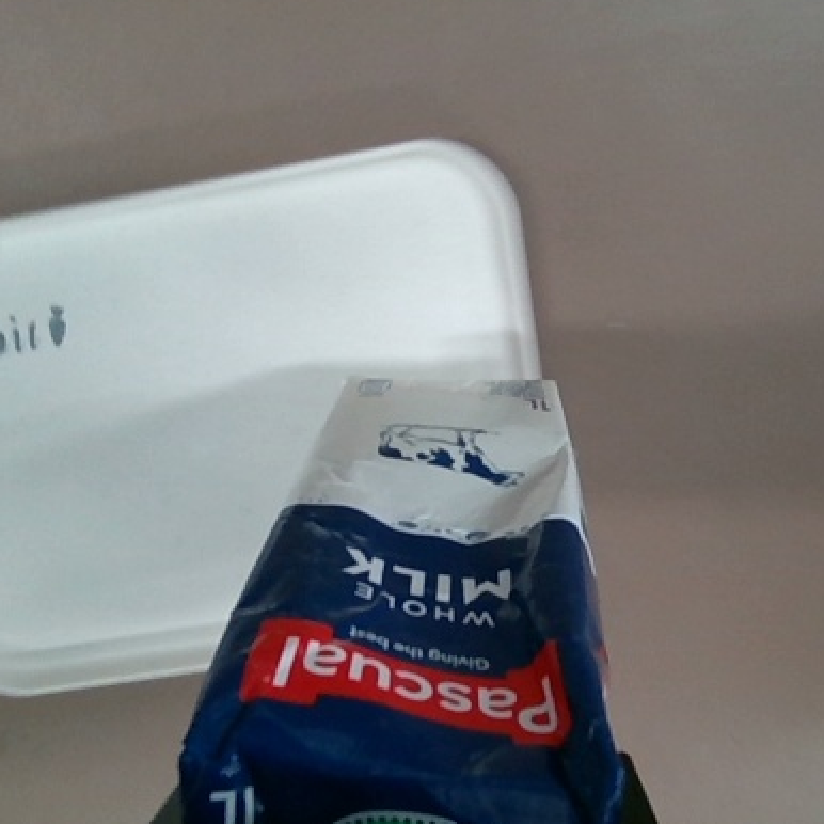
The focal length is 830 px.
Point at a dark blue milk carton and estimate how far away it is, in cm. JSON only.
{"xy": [402, 773], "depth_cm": 11.3}
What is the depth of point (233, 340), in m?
0.340
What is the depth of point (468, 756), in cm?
11.7
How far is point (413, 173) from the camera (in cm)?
31.2
